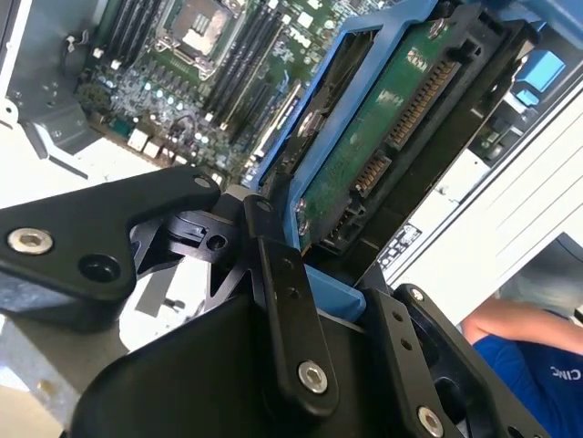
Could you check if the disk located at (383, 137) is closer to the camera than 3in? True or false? False
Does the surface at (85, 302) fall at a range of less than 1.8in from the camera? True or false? False
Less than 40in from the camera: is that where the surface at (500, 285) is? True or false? True
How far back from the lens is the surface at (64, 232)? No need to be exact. 3in
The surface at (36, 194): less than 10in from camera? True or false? False
